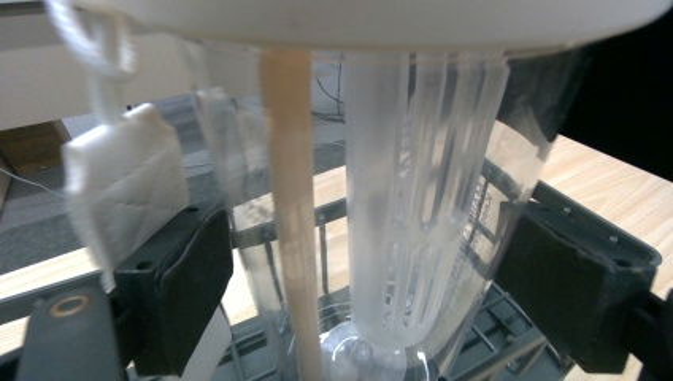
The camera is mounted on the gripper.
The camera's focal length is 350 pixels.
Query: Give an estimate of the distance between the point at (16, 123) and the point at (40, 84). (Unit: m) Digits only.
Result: 0.160
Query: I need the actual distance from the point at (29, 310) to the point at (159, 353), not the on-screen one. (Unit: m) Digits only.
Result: 0.066
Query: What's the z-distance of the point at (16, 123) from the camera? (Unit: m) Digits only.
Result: 1.122
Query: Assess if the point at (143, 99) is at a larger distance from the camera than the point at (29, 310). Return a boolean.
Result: True
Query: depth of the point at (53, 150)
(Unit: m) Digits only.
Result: 1.504
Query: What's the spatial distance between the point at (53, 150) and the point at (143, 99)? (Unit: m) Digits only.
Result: 0.614
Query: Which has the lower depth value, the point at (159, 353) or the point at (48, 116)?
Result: point at (159, 353)
